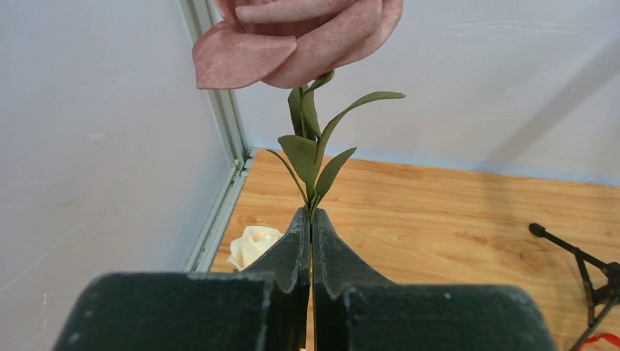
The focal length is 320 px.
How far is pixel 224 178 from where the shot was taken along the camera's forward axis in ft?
1.886

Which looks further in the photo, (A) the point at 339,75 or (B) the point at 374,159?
(B) the point at 374,159

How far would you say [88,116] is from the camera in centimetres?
28.0

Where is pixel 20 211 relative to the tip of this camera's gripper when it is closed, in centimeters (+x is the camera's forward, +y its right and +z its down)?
(8.3, -21.8, 0.7)

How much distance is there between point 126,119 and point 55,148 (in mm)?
82

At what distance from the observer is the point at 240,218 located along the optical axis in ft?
1.594

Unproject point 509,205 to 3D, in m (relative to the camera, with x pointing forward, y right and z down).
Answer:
(0.490, 0.302, 0.042)

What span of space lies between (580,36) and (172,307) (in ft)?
1.641

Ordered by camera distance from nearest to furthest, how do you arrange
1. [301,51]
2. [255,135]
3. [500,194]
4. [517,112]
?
[301,51], [517,112], [500,194], [255,135]

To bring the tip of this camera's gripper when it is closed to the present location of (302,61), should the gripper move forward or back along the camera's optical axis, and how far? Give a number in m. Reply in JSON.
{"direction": "back", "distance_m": 0.041}

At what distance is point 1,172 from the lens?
0.216 metres

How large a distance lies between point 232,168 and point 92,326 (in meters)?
0.573

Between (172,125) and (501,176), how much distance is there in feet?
1.696

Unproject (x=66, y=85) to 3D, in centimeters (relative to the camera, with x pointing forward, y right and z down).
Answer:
(25.5, -20.4, -7.6)

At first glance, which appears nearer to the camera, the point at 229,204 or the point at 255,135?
the point at 229,204

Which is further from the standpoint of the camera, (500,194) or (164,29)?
(500,194)

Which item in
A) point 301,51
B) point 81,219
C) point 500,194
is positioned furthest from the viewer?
point 500,194

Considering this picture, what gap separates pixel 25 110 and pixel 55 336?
0.194m

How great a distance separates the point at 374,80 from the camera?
1.488ft

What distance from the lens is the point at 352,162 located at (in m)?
0.556

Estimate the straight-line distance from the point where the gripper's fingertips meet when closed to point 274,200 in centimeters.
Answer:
36.3

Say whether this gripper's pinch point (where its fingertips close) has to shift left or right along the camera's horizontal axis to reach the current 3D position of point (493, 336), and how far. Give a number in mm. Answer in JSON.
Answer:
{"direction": "right", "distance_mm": 19}

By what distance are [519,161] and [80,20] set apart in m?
0.600

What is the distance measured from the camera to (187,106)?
0.432m

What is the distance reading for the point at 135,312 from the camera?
0.032m

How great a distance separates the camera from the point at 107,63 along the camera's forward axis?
0.960 feet

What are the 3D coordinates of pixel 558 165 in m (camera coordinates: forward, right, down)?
(0.509, 0.396, -0.021)
